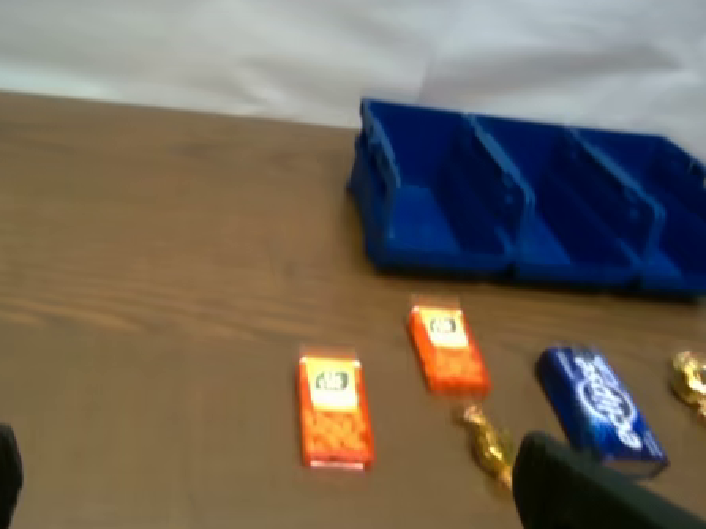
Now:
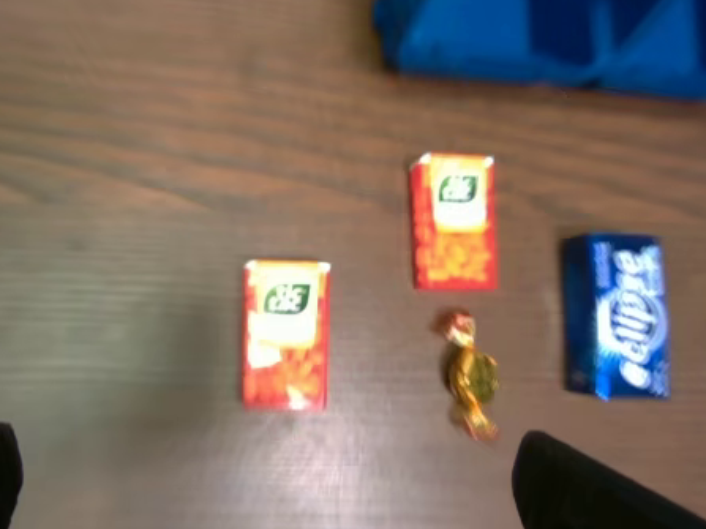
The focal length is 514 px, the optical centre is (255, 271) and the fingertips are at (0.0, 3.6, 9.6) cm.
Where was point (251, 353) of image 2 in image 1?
[308, 416]
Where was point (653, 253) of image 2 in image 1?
[599, 359]
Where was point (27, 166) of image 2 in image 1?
[144, 311]
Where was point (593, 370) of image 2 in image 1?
[593, 440]
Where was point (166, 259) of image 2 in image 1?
[240, 366]
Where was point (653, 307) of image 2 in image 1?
[617, 392]
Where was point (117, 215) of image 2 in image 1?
[204, 340]
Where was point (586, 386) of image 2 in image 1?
[593, 455]
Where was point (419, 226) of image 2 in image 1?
[422, 350]
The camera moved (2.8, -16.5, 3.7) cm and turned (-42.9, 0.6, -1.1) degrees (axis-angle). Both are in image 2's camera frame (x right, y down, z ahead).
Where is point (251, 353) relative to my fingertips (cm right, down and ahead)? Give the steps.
In image 1: (308, 416)
Lens distortion: small
Without the rotation = (308, 416) rotated by (42.9, -0.6, 1.1) degrees = (307, 9)
Parallax in y = 9 - 353 = -344 px
Pixels from centre = 9 - 271 = -262 px
Depth = (focal length * move down - pixels from centre * move ahead) / parallax = (514 * (-16.5) - (-262) * 3.7) / (-344) = (-8481 - (-969.4)) / (-344) = -7511.6 / (-344) = 21.8 cm
Right of the camera = (x - centre x) * depth / focal length = (251 - 255) * 21.8 / 514 = -0.2 cm
Down from the camera = (y - centre y) * depth / focal length = (353 - 271) * 21.8 / 514 = 3.5 cm
From the fingertips = (right, down, depth) - fingertips = (-0.2, 3.5, 21.8) - (0.0, 3.6, 9.6) = (-0.2, -0.1, 12.2) cm
Between the fingers? no
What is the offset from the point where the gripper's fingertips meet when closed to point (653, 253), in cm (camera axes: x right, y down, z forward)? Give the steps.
In image 1: (599, 359)
Lens distortion: small
Without the rotation = (599, 359) rotated by (42.9, -0.6, 1.1) degrees = (651, -55)
Parallax in y = -55 - 253 = -308 px
Pixels from centre = -55 - 271 = -326 px
Depth = (focal length * move down - pixels from centre * move ahead) / parallax = (514 * (-16.5) - (-326) * 3.7) / (-308) = (-8481 - (-1206.2)) / (-308) = -7274.8 / (-308) = 23.6 cm
Right of the camera ~ 18.5 cm
Down from the camera ~ -0.8 cm
From the fingertips = (right, down, depth) - fingertips = (18.5, -0.8, 23.6) - (0.0, 3.6, 9.6) = (18.5, -4.4, 14.0) cm
Between the fingers? no
